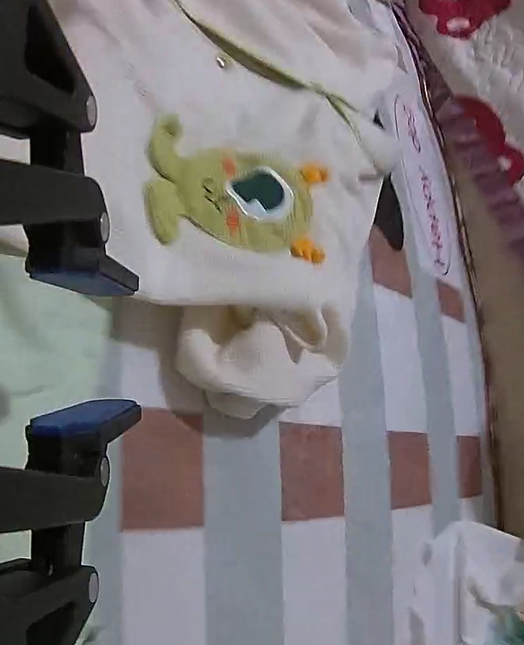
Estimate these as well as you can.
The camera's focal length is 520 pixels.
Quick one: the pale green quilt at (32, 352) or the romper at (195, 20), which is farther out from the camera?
the romper

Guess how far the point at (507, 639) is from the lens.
440 millimetres

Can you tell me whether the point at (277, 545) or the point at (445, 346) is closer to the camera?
the point at (277, 545)

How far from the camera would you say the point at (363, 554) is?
371 millimetres

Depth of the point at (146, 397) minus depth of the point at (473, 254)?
-386 millimetres

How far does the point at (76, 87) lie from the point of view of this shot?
82 millimetres

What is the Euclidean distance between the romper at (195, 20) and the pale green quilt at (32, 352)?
293 millimetres

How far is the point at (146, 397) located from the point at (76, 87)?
238 millimetres

